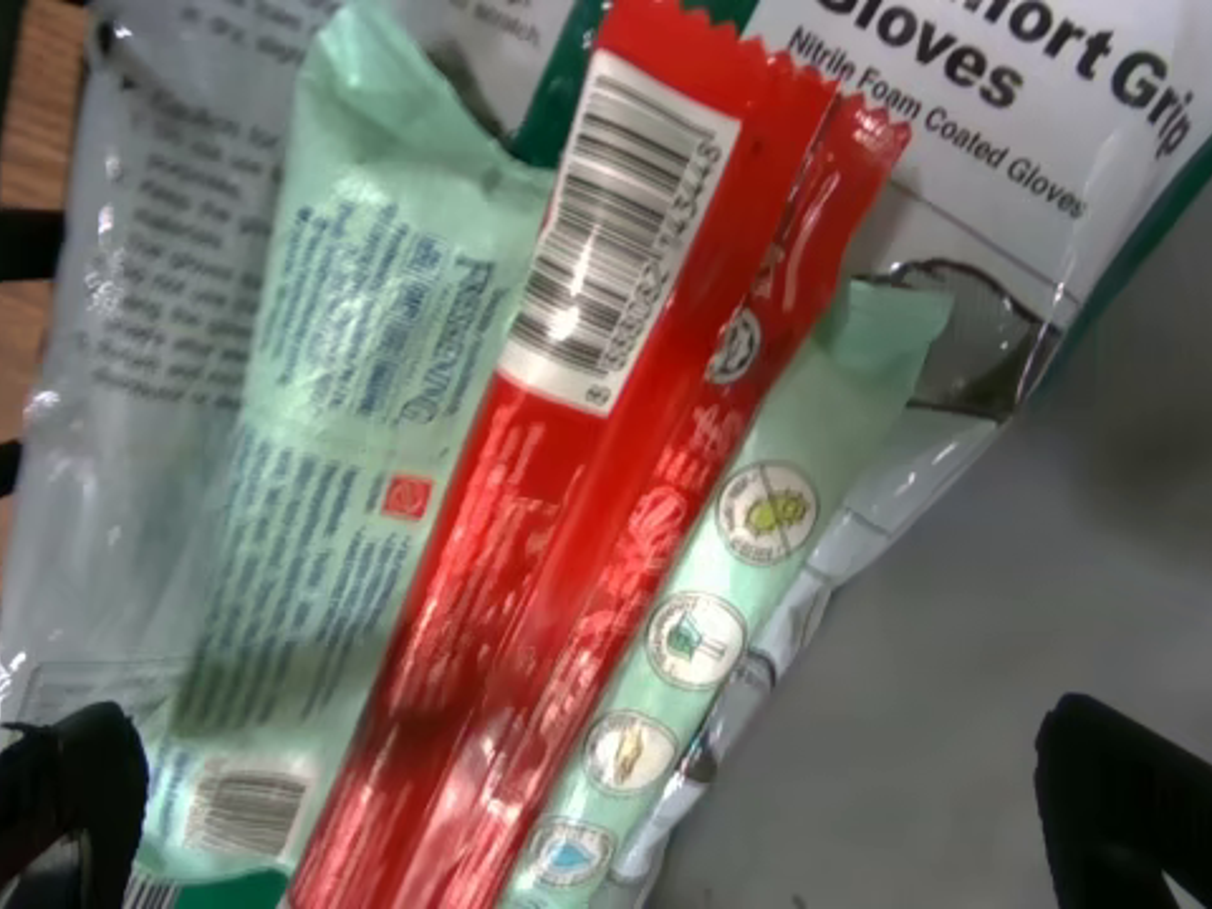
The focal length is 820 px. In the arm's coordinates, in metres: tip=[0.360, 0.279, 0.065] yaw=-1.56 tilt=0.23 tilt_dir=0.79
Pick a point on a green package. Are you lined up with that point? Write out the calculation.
Green package: pixel (842, 392)
Where the gripper would land: (616, 701)
Offset right in the image ≈ 0.025 m
Offset up in the image ≈ 0.039 m
Image right, in the arm's axes = (cos(yaw), sin(yaw)) = (cos(-1.56), sin(-1.56)) = (0.011, -1.000)
Image up, in the arm's axes = (-sin(yaw), cos(yaw)) = (1.000, 0.011)
Move = offset right * image right + offset up * image up = 0.025 * (0.011, -1.000) + 0.039 * (1.000, 0.011) = (0.039, -0.025) m
Goal = tip + move = (0.360, 0.279) + (0.039, -0.025) = (0.399, 0.254) m
Distance to move = sqrt(0.039^2 + (-0.025)^2) = 0.046 m
Lined up (within 0.02 m)? 0.046 >= 0.02, so no
